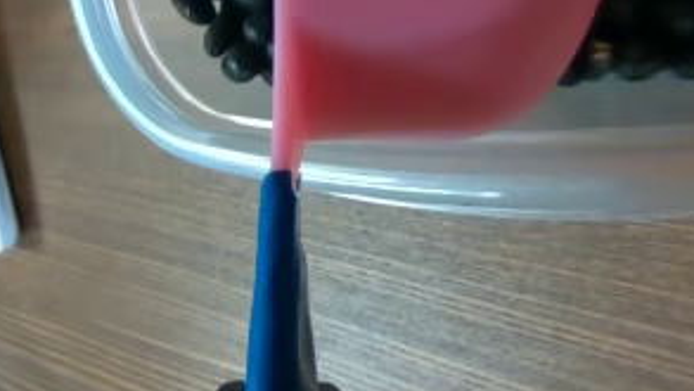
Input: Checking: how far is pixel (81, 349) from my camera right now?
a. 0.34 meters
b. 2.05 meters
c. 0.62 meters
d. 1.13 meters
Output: a
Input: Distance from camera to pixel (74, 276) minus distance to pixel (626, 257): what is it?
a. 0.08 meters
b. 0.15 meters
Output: b
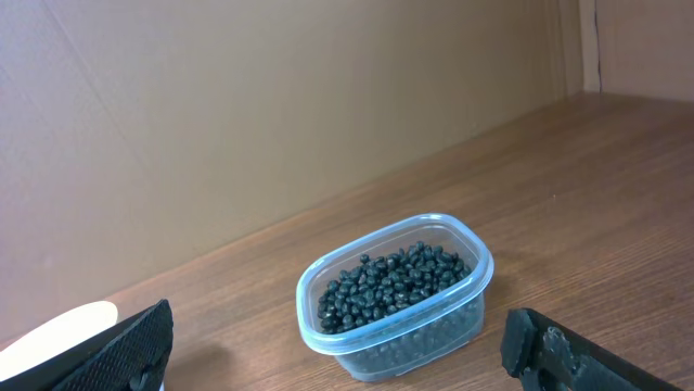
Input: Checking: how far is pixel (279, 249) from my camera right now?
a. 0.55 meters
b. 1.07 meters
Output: a
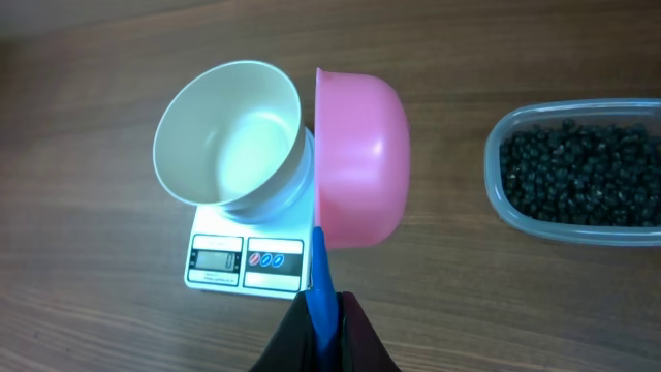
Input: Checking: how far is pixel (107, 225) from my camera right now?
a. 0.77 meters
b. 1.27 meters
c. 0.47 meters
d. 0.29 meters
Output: c
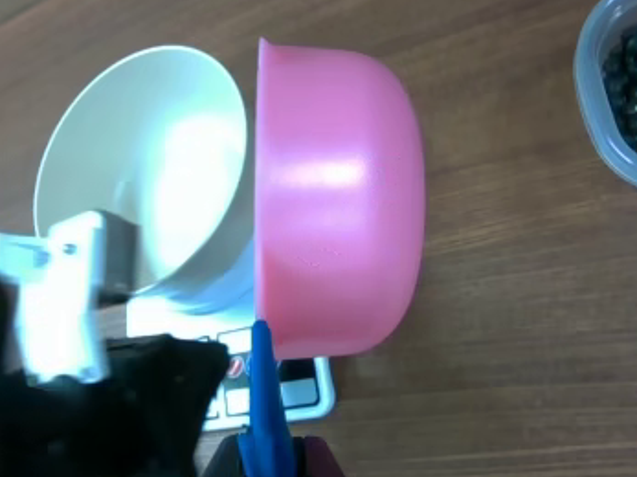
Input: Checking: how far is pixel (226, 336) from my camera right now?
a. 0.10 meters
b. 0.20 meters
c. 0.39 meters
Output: c
